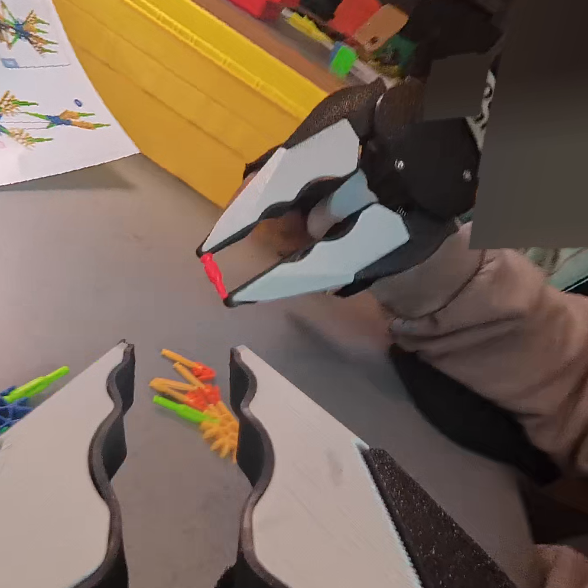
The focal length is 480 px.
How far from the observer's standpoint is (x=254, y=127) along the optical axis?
17.66 inches

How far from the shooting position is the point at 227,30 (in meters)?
0.617

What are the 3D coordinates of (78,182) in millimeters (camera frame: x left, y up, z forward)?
(171, 85, 373)

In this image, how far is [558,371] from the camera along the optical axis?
0.413 m

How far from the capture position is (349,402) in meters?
0.349

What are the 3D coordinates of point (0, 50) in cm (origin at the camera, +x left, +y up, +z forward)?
(21.4, 17.2, 35.1)

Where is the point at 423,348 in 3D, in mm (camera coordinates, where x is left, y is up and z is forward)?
(-102, -52, 433)

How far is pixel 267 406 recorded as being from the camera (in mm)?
106

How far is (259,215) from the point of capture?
9.32 inches

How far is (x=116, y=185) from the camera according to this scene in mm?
403

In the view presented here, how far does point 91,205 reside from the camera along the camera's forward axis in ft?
1.167

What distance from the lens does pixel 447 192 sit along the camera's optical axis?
0.290 metres
